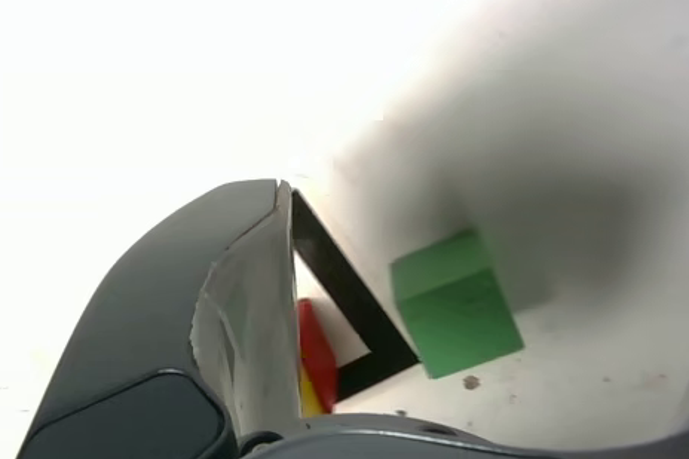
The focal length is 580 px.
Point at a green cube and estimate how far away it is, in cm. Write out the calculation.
Pixel: (455, 302)
Opposite edges: (429, 245), (476, 366)
Apparent size = √((476 − 429)² + (366 − 245)²) = 130 px
Real size ≈ 5.4 cm
Depth = focal length × real size ÷ apparent size = 580 × 5.4 ÷ 130 = 24.1 cm
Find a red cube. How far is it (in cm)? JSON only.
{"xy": [318, 346], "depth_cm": 27.2}
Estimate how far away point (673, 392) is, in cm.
27.1
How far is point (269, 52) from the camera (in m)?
0.23
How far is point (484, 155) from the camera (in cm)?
23.9
